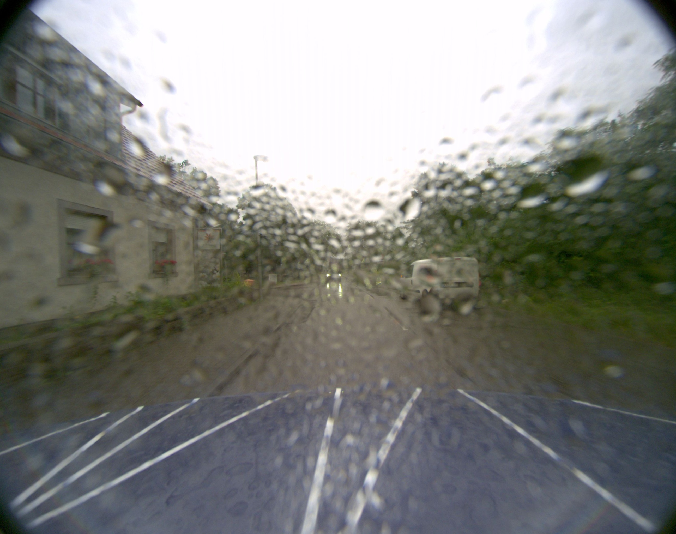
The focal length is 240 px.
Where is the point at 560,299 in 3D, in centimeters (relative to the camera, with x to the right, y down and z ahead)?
(627, 85, 673)

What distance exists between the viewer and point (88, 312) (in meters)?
5.66

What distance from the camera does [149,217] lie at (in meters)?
7.52

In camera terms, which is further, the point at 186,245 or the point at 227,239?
the point at 227,239

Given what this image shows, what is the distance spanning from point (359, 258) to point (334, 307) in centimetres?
4902

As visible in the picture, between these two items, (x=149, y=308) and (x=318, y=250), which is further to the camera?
(x=318, y=250)

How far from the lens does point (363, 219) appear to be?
202 ft

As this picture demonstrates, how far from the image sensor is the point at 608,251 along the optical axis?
5.99 m

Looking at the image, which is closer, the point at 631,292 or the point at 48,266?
the point at 48,266

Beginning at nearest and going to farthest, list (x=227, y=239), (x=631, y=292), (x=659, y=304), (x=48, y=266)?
(x=48, y=266) < (x=659, y=304) < (x=631, y=292) < (x=227, y=239)

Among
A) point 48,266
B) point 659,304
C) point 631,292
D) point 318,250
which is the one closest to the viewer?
point 48,266

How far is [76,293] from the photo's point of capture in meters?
5.42

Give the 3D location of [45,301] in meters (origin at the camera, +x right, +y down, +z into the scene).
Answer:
(-6.00, 0.65, 4.85)

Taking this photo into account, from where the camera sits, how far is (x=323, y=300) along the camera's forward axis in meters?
12.1

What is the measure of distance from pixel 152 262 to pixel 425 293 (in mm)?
9432

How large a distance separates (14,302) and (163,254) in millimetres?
4118

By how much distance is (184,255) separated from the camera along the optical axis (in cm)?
922

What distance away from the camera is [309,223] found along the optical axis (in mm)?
46564

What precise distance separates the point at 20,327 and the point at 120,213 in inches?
132

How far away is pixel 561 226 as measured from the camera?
24.2 feet

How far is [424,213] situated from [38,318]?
25945 mm

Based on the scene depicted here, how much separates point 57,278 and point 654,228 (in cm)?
1561

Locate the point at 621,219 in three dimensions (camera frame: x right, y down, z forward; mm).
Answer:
(8379, -1503, 7062)
